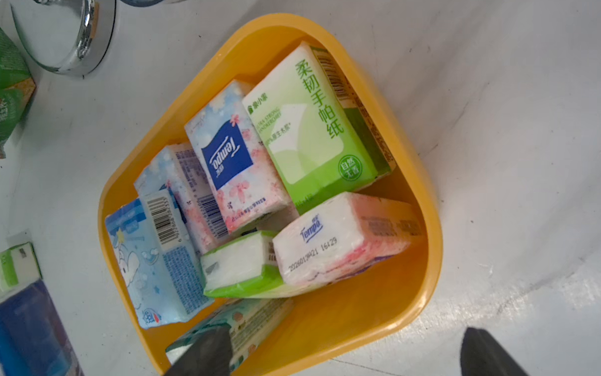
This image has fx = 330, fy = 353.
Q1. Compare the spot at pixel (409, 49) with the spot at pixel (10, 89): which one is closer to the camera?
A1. the spot at pixel (409, 49)

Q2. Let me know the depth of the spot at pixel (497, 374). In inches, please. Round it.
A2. approximately 3 inches

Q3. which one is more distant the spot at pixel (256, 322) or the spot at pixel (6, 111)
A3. the spot at pixel (6, 111)

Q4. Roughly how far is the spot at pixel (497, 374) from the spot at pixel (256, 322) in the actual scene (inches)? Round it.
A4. approximately 7 inches

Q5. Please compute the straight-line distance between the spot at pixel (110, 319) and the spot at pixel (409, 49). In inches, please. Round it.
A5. approximately 17 inches

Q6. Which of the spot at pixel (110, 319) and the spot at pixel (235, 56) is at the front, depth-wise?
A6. the spot at pixel (235, 56)

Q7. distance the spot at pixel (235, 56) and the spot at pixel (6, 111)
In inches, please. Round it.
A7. approximately 14 inches

